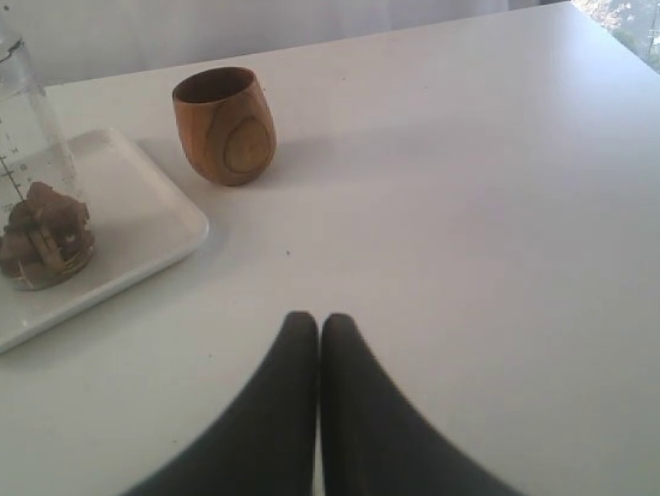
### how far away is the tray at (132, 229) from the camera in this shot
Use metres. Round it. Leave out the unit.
0.46

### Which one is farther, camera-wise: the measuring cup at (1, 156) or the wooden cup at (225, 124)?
wooden cup

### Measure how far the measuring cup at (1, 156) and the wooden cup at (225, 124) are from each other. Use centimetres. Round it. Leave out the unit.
16

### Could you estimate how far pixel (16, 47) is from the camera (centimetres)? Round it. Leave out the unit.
34

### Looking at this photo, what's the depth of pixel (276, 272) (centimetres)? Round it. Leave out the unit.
40

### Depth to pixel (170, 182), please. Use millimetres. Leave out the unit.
492

